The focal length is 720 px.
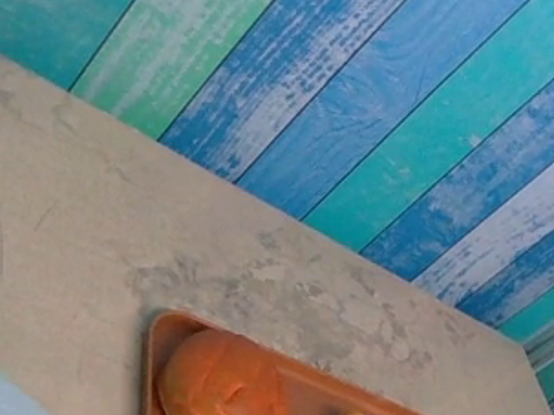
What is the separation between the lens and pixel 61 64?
0.643 metres

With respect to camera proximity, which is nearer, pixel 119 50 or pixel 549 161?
pixel 119 50

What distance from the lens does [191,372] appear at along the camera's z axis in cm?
45.2

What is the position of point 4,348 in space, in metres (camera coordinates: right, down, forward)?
(-0.158, 0.082, 0.417)

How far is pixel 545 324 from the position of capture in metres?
1.002

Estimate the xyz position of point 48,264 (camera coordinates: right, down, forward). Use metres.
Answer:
(-0.152, 0.039, 0.485)

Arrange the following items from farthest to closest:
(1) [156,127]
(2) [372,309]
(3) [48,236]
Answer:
(2) [372,309] > (1) [156,127] > (3) [48,236]

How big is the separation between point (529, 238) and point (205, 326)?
507 millimetres

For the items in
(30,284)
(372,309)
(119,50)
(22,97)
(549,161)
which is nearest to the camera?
(30,284)

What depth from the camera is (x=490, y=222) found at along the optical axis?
853 millimetres

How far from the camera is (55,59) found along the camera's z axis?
0.640 meters

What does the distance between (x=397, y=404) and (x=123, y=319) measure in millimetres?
278

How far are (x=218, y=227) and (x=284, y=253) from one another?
8.3 centimetres

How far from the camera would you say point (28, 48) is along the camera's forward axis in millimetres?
629

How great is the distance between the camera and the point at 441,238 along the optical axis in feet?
2.808

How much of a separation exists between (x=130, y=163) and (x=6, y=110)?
0.110 m

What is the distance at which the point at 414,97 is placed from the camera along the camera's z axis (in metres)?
0.723

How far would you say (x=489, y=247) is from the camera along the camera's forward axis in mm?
881

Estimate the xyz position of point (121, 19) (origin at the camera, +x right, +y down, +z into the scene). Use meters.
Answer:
(-0.131, -0.158, 0.627)

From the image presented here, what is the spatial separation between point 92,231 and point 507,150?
47.0cm

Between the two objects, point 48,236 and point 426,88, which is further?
point 426,88

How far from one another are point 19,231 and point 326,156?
354 mm

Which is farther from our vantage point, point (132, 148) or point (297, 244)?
point (297, 244)
